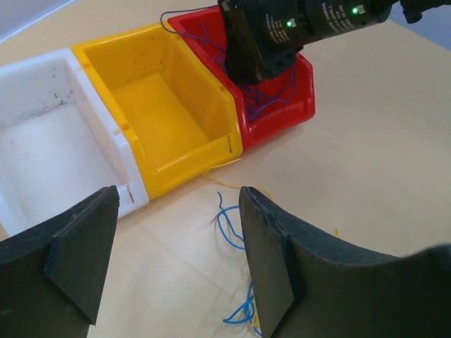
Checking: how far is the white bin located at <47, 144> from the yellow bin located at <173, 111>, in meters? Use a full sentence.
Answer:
The straight-line distance between the white bin located at <47, 144> and the yellow bin located at <173, 111> is 0.157 meters.
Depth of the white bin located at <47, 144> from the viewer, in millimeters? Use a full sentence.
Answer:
The distance from the camera to the white bin located at <47, 144> is 366 millimeters.
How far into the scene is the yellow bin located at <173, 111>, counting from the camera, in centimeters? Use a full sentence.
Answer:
Along the camera's viewing axis, the yellow bin located at <173, 111> is 41.5 centimeters out.
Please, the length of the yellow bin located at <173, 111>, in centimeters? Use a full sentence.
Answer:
The longest side of the yellow bin located at <173, 111> is approximately 18.2 centimeters.
